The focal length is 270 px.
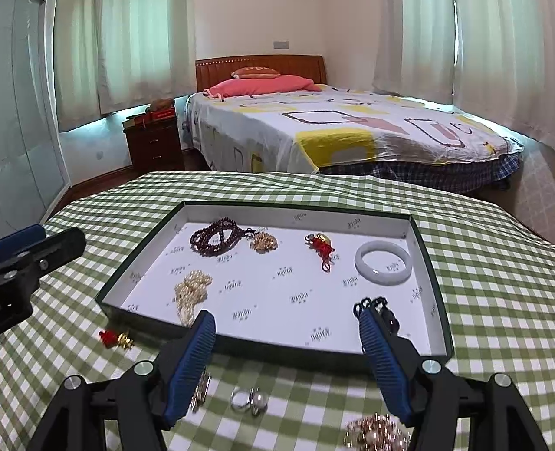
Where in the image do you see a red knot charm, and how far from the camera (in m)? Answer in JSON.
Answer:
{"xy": [321, 248], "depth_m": 0.306}

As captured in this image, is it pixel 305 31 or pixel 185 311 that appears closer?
pixel 185 311

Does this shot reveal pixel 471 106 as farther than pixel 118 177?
No

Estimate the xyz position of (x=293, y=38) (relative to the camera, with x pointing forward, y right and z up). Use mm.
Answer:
(2315, 151, 1990)

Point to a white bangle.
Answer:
(383, 267)

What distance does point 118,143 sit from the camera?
2100 millimetres

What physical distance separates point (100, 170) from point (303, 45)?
2.413 meters

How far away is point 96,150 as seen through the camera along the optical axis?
6.654 ft

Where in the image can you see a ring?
[247,399]

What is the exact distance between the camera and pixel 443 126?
0.924 m

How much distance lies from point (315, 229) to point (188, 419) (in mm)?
273

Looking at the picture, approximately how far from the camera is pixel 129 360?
0.644 ft

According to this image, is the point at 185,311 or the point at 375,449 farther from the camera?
the point at 185,311

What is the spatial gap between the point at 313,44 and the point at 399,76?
1279 millimetres

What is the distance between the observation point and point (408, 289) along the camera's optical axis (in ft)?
0.831

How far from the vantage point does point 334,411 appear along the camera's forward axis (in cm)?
15.7

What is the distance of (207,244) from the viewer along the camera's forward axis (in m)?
0.341

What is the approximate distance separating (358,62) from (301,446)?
2.698 metres

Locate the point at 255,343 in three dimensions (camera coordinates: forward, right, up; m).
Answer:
(0.180, -0.017, -0.085)

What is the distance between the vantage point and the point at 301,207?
1.146 feet
